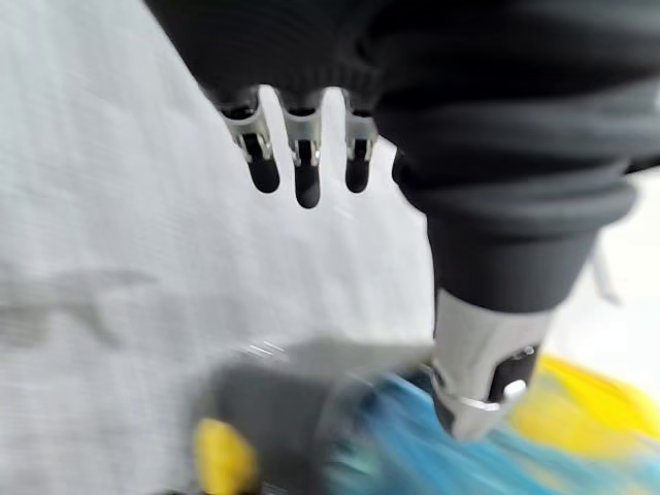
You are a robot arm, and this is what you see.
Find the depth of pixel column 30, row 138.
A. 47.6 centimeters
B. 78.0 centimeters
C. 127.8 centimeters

A. 47.6 centimeters

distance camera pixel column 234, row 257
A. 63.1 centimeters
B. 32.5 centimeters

A. 63.1 centimeters

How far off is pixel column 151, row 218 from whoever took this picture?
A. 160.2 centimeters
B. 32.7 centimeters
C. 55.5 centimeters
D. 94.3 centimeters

C. 55.5 centimeters

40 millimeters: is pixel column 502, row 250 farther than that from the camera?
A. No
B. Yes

B. Yes

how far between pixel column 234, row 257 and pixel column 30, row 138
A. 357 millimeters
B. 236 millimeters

A. 357 millimeters

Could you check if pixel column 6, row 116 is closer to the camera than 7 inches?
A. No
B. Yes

A. No

